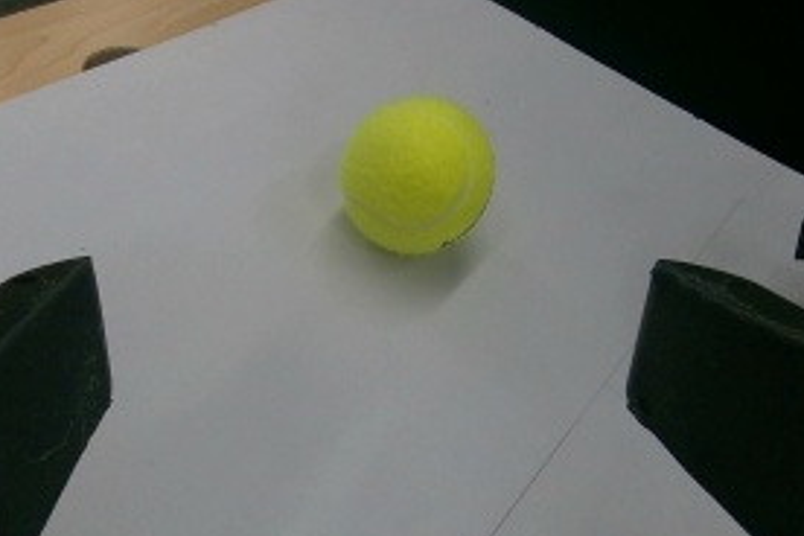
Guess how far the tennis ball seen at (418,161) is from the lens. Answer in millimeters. 245 mm
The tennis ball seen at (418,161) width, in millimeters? 62 mm
